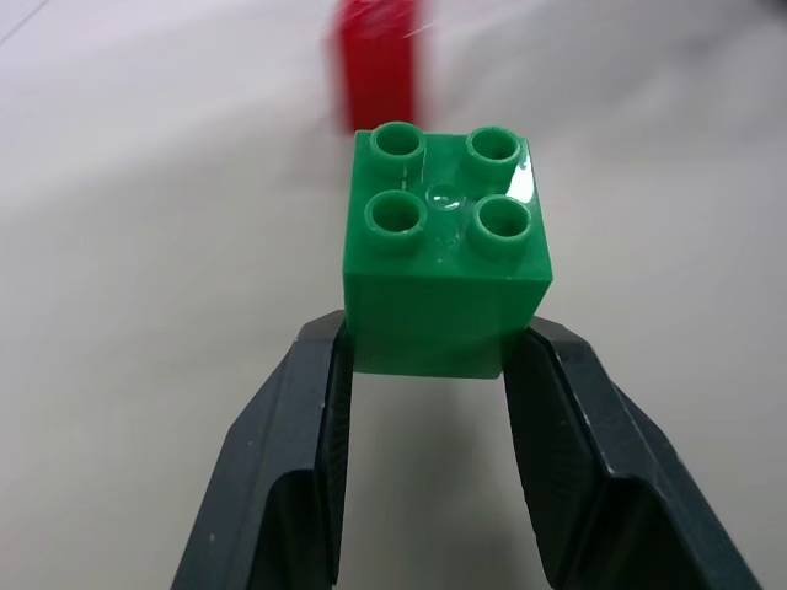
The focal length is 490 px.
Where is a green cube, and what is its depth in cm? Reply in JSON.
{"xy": [446, 255], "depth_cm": 7.8}
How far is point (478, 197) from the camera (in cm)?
8.3
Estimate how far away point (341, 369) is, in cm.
7.9
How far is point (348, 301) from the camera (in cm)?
8.3
